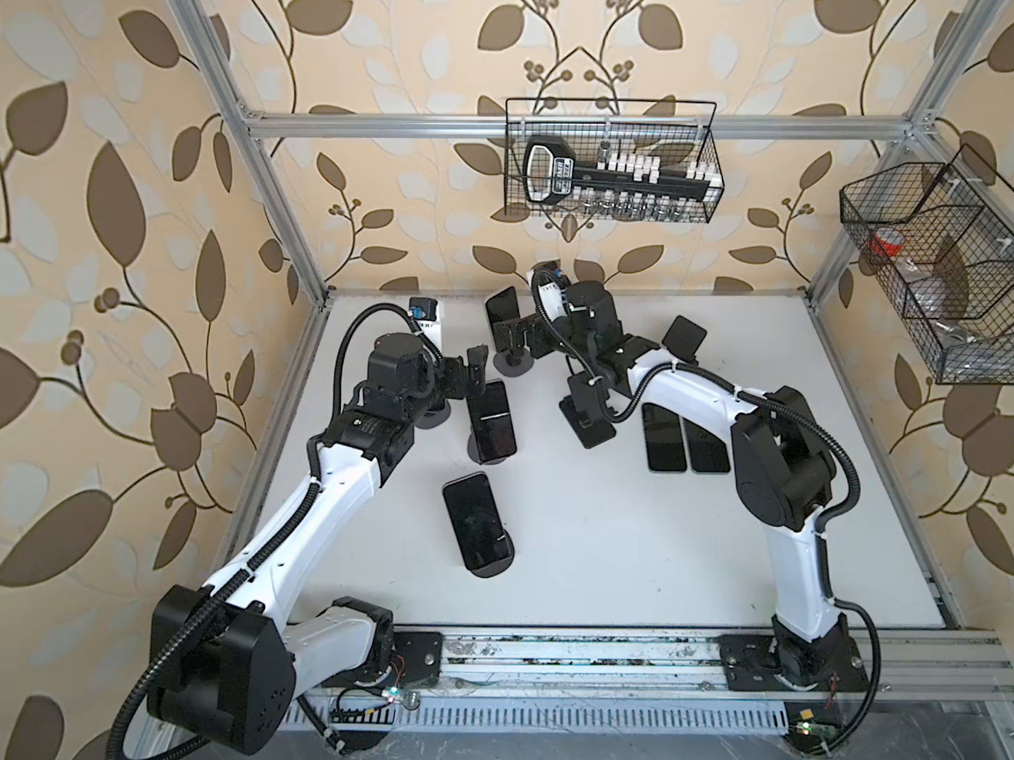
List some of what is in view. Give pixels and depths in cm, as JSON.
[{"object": "black tool with vials", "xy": [621, 183], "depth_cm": 85.6}]
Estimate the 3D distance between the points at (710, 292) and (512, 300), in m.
0.54
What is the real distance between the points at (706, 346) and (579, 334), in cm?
36.4
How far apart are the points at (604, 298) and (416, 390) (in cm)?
28.7
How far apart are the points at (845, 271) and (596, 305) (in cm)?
77.8
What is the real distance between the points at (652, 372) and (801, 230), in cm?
69.1
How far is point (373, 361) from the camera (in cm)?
58.9
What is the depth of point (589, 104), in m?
0.92
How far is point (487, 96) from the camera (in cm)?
91.9
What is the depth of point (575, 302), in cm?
72.3
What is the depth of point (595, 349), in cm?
73.9
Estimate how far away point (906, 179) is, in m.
0.95
